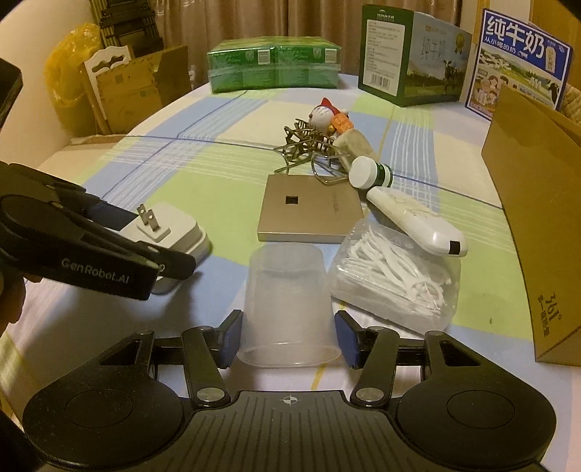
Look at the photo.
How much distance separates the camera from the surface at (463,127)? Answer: 401 mm.
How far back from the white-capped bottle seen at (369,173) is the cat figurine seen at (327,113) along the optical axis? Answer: 67 mm.
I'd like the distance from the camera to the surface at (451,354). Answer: 74 mm.
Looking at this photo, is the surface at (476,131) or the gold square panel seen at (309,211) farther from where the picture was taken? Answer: The surface at (476,131).
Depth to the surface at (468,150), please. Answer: 338 mm.
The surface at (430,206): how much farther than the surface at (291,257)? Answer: 99 mm.
